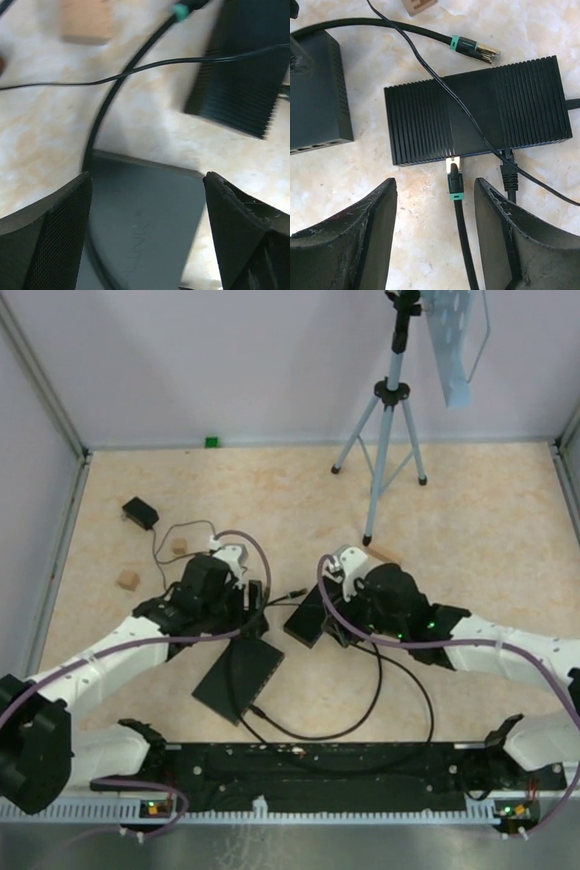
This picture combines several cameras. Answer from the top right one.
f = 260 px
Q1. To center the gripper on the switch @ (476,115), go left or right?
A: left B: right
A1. B

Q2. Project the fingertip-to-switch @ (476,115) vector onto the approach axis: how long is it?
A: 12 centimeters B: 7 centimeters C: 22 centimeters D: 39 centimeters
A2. B

